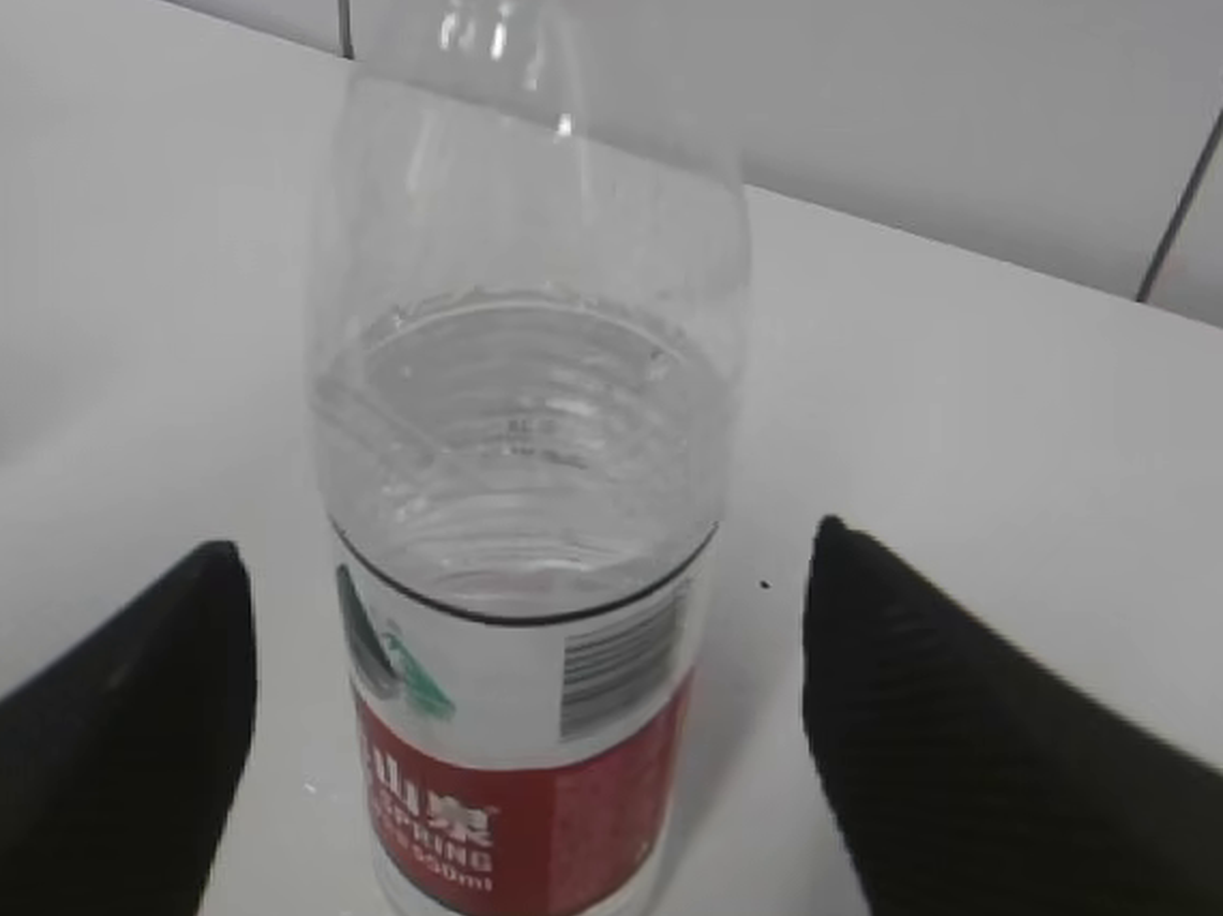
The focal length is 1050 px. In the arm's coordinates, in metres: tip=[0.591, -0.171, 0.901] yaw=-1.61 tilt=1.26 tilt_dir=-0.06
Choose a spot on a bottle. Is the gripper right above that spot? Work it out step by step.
Bottle: pixel (520, 552)
Spot straight below the gripper: (494, 902)
Offset right in the image ~ -0.001 m
Offset up in the image ~ 0.012 m
Image right, in the arm's axes = (cos(yaw), sin(yaw)) = (cos(-1.61), sin(-1.61)) = (-0.039, -0.999)
Image up, in the arm's axes = (-sin(yaw), cos(yaw)) = (0.999, -0.039)
Move = offset right * image right + offset up * image up = -0.001 * (-0.039, -0.999) + 0.012 * (0.999, -0.039) = (0.012, 0.001) m
Target = tip + move = (0.591, -0.171) + (0.012, 0.001) = (0.603, -0.170) m
Length of the move = sqrt(0.012**2 + 0.001**2) = 0.012 m
Lined up (within 0.02 m)? 0.012 < 0.02, so yes
